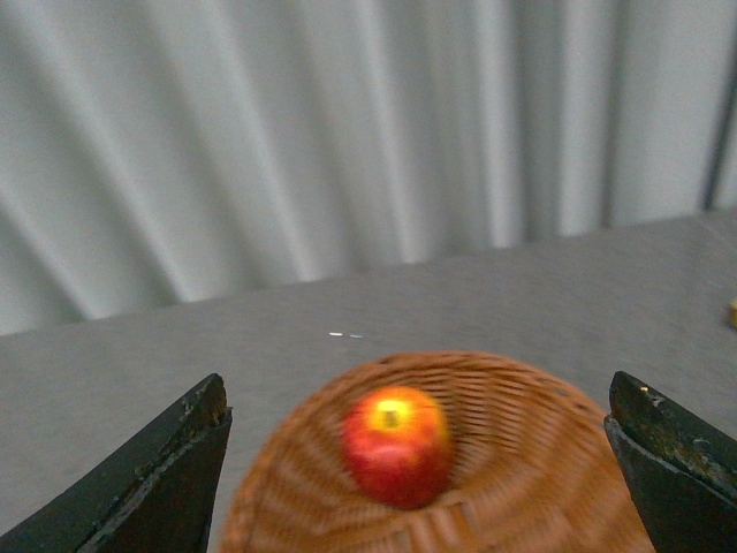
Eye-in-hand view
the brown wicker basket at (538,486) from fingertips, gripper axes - 0.100 m right, 0.188 m down and 0.109 m forward
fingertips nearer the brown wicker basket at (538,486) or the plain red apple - The plain red apple
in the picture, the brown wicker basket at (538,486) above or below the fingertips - Below
